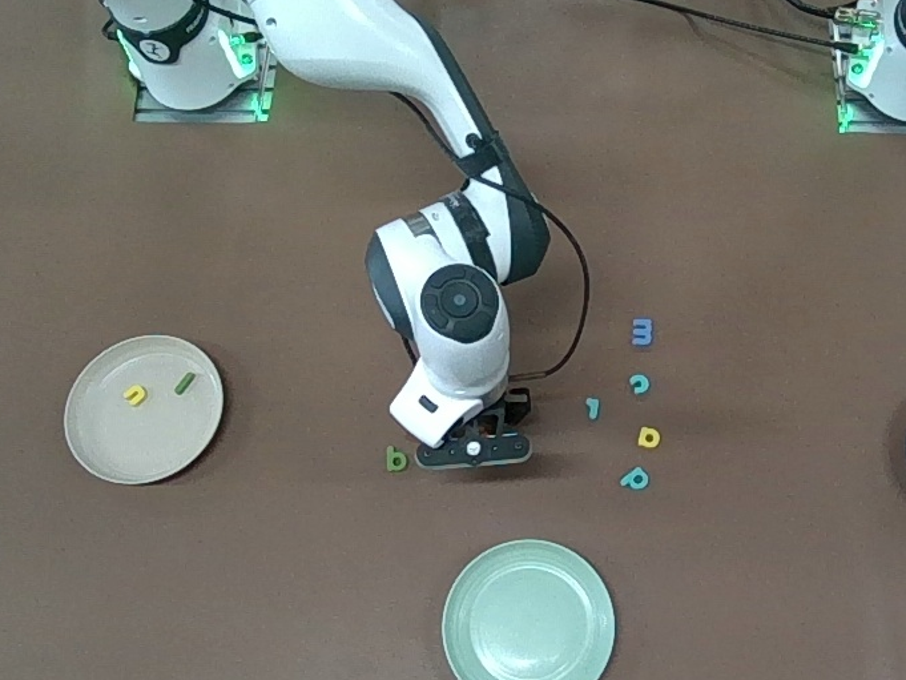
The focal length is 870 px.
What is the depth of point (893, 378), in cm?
113.1
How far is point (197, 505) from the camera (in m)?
1.078
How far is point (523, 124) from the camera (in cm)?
125.0
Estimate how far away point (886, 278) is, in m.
1.176
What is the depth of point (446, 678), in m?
1.006
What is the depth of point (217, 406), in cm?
111.0
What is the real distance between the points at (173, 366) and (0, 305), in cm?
26.5
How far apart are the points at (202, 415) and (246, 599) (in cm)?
24.5
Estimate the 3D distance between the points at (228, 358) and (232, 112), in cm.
40.0
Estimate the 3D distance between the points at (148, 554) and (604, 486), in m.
0.565
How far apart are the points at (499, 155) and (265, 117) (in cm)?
60.6
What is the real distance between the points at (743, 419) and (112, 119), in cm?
99.8
